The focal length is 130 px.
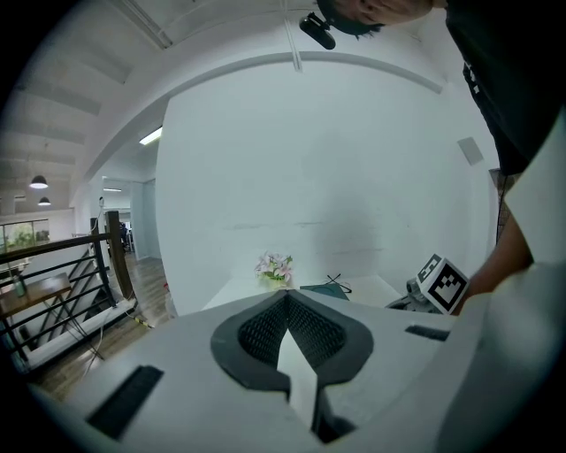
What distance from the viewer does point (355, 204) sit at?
0.604 meters

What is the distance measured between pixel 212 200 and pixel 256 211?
0.880 feet

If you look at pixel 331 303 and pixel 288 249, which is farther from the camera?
pixel 288 249

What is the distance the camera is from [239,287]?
611 millimetres

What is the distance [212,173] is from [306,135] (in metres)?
0.543

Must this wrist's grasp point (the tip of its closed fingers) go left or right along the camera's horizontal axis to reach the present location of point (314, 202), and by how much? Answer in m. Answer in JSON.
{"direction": "right", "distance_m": 0.142}

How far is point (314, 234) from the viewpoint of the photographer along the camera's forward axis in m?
0.638

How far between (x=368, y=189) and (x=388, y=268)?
450 millimetres

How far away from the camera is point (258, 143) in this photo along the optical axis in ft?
2.059

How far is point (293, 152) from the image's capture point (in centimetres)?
61.4

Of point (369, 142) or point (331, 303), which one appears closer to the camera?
point (331, 303)

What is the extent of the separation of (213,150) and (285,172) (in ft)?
1.451

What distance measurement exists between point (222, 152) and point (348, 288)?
0.950 metres

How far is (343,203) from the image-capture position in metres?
0.610

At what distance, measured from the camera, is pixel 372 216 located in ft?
1.967

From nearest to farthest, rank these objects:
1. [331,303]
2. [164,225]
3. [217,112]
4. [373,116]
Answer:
[331,303]
[373,116]
[217,112]
[164,225]

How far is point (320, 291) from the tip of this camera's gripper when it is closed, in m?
0.408

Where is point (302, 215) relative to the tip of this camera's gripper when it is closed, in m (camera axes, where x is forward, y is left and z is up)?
(0.526, -0.083, 0.099)

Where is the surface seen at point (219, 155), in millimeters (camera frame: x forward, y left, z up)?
(656, 353, 389)

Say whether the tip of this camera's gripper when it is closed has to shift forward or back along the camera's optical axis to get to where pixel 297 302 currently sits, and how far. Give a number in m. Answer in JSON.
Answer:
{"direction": "back", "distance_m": 0.021}

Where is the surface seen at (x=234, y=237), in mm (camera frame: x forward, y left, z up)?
(684, 257, -68)

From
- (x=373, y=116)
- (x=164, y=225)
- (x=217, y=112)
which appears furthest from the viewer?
(x=164, y=225)

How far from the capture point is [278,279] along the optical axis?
508 millimetres

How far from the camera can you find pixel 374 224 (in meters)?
0.602

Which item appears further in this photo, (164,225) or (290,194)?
(164,225)

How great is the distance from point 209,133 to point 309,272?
3.243 feet

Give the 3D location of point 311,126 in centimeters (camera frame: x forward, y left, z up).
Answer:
(59.1, -14.8, 50.6)
